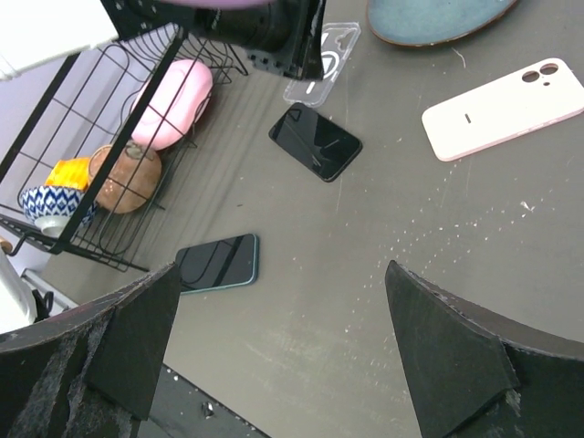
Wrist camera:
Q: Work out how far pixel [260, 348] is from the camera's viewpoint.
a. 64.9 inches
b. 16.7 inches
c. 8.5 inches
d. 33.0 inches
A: b
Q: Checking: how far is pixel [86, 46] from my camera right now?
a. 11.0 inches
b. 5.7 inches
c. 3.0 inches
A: a
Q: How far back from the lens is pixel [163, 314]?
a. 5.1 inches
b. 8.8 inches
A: a
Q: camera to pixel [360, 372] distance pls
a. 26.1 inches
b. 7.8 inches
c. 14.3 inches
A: c
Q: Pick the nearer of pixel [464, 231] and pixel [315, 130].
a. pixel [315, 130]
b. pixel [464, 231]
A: b
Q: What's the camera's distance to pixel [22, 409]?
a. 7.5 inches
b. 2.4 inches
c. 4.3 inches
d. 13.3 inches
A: b
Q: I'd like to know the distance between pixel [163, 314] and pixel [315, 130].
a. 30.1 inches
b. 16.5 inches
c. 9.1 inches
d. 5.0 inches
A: b
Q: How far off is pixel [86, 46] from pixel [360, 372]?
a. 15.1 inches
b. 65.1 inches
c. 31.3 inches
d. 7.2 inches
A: a
